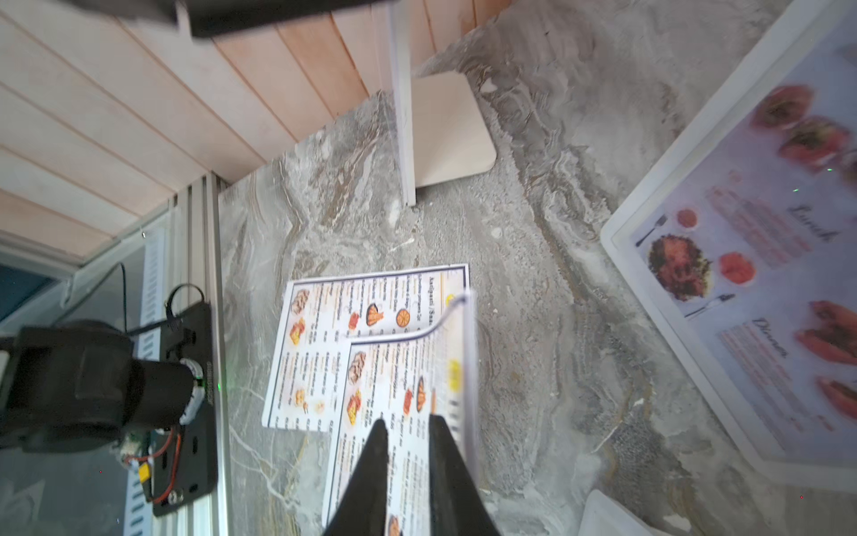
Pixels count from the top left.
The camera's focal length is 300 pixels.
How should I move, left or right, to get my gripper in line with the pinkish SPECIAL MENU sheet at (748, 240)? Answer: Right
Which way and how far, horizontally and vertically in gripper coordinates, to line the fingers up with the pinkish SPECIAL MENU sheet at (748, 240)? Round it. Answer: 17 cm to the right and 3 cm up
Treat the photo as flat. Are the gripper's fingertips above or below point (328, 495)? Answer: Above
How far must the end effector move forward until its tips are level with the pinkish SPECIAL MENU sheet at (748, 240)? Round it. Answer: 8 cm
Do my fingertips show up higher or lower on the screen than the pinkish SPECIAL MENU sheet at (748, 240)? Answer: Lower
